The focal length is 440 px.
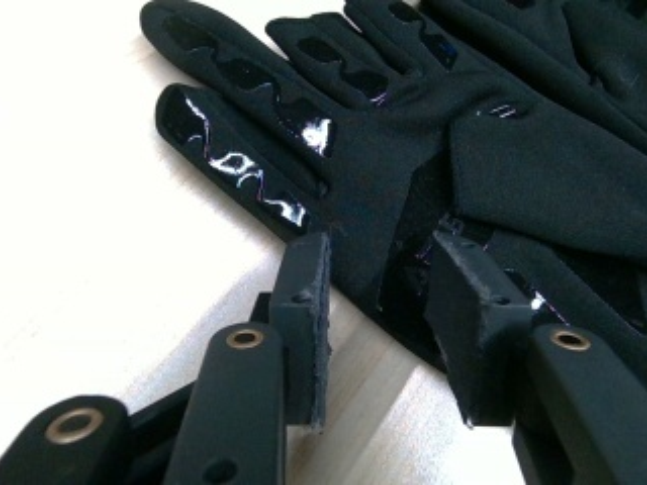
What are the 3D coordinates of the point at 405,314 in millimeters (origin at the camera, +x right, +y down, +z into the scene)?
(19, 16, 99)

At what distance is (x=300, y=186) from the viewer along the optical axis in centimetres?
11.3

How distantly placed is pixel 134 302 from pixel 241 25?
0.322ft

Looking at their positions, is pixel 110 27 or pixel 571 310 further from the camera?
pixel 110 27

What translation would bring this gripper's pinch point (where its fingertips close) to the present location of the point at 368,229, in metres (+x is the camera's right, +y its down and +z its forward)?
(-0.003, -0.011, -0.004)

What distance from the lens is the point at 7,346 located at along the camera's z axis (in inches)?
4.00

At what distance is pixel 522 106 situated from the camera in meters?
0.16

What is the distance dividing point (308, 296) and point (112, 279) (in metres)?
0.06

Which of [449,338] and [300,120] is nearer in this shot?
[449,338]

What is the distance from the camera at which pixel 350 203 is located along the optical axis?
0.368 feet

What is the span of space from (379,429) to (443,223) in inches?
2.15

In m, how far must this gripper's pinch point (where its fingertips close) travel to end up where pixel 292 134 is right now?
0.04

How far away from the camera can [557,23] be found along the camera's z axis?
18.6cm

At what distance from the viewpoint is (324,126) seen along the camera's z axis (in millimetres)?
123

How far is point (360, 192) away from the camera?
0.375 ft

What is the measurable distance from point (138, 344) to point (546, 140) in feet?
0.46

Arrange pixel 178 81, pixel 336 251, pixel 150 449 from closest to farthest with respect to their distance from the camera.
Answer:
1. pixel 150 449
2. pixel 336 251
3. pixel 178 81

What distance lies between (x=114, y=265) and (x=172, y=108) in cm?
4.2

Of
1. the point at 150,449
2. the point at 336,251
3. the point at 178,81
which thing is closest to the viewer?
the point at 150,449

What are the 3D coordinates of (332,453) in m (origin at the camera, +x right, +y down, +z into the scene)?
(0.002, 0.049, 0.101)

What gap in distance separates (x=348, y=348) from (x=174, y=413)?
0.05 meters

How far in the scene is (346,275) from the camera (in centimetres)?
10.1

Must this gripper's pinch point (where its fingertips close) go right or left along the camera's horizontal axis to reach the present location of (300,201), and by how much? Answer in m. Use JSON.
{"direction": "left", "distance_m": 0.020}

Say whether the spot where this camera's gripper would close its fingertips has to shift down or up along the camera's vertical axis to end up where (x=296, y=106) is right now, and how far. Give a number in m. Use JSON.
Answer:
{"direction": "up", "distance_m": 0.046}

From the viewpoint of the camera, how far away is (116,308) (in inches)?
4.26

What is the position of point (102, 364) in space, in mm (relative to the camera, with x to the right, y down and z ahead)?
(-51, 28, 103)

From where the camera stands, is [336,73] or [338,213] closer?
[338,213]
